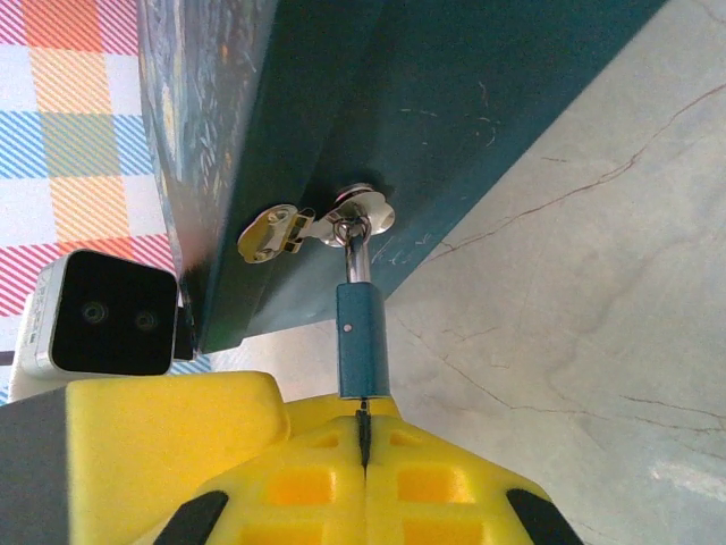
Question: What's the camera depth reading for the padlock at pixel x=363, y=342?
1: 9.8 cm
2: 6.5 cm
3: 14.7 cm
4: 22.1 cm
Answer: 1

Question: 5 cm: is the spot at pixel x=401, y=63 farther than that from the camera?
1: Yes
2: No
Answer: 1

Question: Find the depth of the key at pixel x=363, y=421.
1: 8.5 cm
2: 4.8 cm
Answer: 1

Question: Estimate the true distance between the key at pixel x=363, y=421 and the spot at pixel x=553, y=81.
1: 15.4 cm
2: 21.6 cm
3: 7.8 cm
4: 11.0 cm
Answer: 3

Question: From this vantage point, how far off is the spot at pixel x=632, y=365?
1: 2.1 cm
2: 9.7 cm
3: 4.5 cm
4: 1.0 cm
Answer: 2

